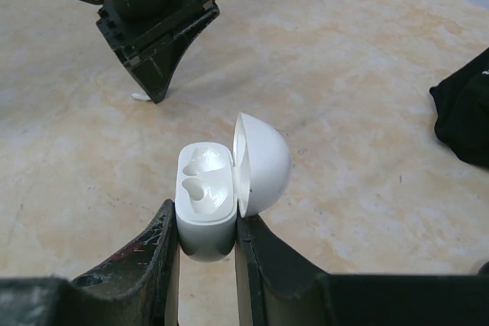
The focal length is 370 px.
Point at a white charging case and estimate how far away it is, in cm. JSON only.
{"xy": [222, 183], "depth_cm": 12.7}
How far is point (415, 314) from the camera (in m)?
0.032
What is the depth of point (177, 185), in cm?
12.8
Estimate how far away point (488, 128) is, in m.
0.314
